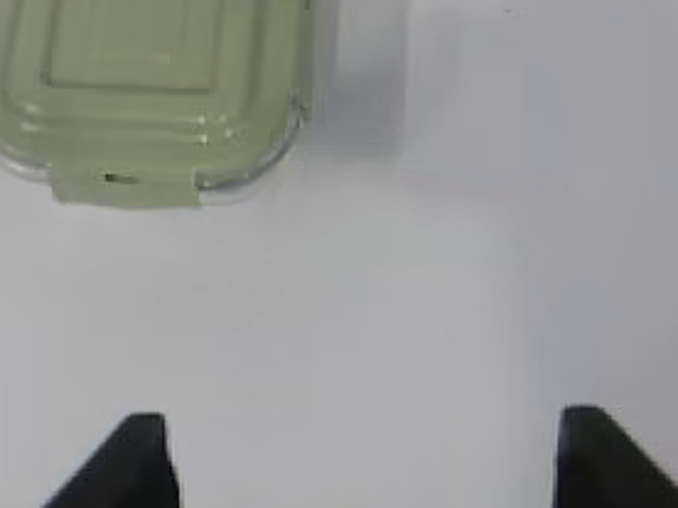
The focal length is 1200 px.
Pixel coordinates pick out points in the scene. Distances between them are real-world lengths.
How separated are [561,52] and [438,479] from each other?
169 mm

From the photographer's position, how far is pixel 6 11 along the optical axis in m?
0.392

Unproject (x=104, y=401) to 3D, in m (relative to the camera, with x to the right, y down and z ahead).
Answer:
(-0.078, 0.049, 0.404)

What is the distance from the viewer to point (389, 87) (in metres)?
0.447

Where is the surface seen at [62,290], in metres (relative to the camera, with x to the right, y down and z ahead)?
(-0.095, 0.013, 0.418)

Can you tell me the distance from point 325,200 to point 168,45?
82mm

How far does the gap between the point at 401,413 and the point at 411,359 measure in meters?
0.019

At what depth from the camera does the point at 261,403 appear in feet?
1.325

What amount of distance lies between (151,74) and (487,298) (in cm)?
13.7

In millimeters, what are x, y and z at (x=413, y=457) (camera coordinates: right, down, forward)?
(25, 67, 397)

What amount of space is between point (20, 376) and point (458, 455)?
14.8 cm

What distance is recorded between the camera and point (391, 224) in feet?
1.401

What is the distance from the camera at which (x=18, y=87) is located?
0.380 meters

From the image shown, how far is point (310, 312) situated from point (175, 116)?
85mm

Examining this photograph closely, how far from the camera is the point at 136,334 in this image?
1.354 ft

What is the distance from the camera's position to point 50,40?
38.6 cm

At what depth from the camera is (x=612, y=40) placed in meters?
0.453

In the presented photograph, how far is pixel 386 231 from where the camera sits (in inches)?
16.78
